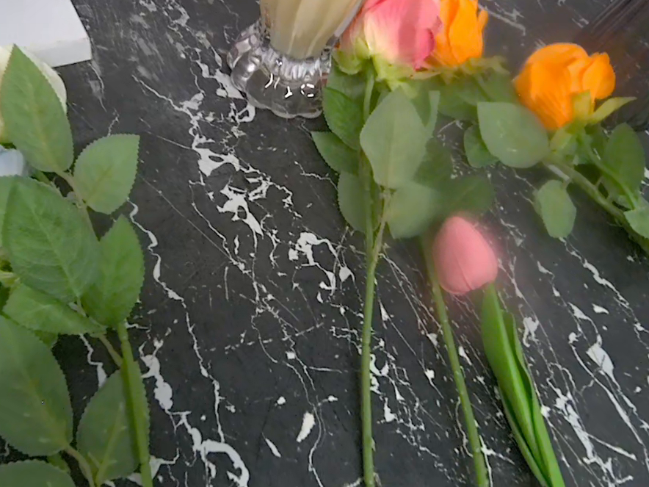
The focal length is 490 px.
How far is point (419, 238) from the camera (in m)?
0.33
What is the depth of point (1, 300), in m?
0.23
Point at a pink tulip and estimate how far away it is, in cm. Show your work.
Pixel: (467, 262)
Opposite edges: (447, 219), (476, 288)
Size in the image = √((476 − 447)² + (288 − 219)²) = 75 px
True size ≈ 4.3 cm
Depth = focal length × true size ÷ size in the image = 490 × 4.3 ÷ 75 = 28.1 cm
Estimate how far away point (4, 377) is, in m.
0.21
